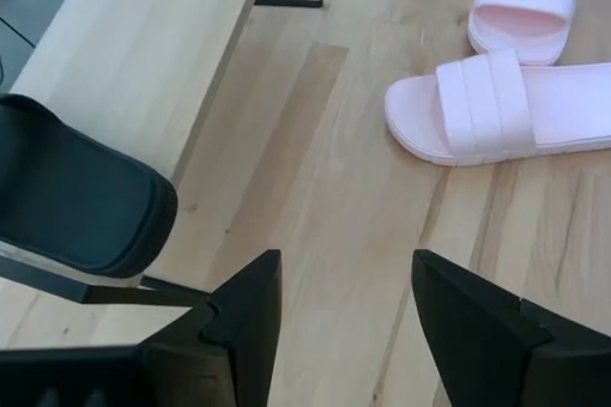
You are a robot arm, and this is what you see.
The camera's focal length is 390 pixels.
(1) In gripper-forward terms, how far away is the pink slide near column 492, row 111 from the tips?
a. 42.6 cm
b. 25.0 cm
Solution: b
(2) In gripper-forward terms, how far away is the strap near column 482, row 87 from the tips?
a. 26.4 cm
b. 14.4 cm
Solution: a
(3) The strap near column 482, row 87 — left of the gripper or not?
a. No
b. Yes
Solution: a
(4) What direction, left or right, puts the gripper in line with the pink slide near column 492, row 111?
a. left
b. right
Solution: b
